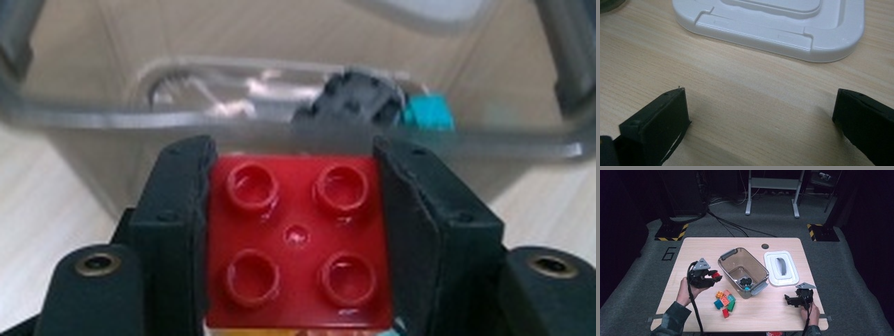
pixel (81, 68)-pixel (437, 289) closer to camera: Pixel (437, 289)
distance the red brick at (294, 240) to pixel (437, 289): 2.9 centimetres
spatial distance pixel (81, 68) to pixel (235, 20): 10.8 centimetres
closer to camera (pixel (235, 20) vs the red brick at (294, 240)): The red brick at (294, 240)
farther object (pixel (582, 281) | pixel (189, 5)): Pixel (189, 5)
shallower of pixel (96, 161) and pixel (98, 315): Pixel (98, 315)
